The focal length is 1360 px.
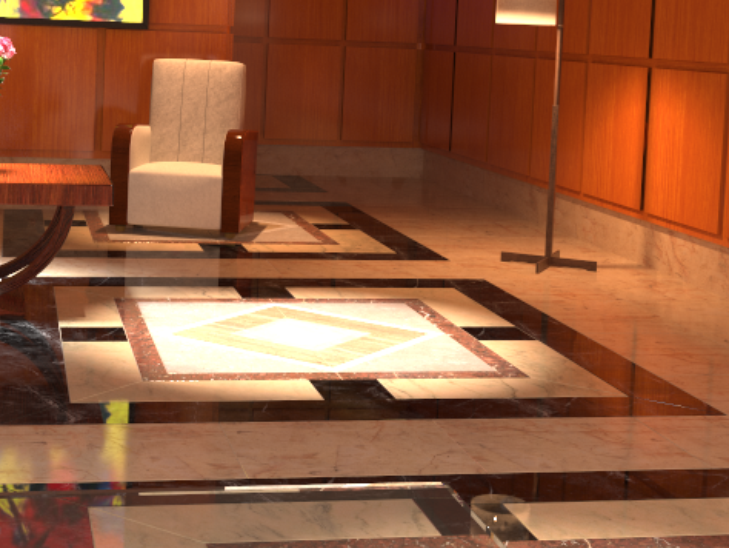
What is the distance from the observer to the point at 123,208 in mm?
7487

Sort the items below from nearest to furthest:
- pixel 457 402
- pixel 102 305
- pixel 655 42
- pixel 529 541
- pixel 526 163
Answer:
1. pixel 529 541
2. pixel 457 402
3. pixel 102 305
4. pixel 655 42
5. pixel 526 163

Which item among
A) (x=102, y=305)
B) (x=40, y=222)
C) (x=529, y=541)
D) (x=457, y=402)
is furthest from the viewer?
(x=40, y=222)

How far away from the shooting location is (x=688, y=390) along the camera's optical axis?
4.81 meters

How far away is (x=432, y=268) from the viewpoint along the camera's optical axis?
22.7 feet

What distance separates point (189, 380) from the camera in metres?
4.55

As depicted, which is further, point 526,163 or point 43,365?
point 526,163

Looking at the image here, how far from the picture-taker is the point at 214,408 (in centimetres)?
424

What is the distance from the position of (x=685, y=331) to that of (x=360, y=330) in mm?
1362

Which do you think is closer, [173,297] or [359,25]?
[173,297]

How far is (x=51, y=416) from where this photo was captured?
4.06 meters

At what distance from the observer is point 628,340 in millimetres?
5527

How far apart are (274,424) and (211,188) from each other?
3.48m

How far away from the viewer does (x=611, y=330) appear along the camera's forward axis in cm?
571

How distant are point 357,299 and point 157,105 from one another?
7.83 feet

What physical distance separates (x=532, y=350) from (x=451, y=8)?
17.9ft

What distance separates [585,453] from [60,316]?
7.54 ft

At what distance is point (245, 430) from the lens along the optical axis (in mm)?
4046

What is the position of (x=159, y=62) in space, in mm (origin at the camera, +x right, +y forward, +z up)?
(-1198, 7830, 1229)

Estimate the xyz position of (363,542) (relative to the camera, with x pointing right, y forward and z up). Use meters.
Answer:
(0.00, 1.19, -0.22)

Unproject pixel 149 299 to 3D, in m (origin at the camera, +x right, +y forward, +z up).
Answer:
(-0.91, 5.80, -0.11)

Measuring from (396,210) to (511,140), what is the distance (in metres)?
0.89

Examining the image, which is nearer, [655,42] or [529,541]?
[529,541]
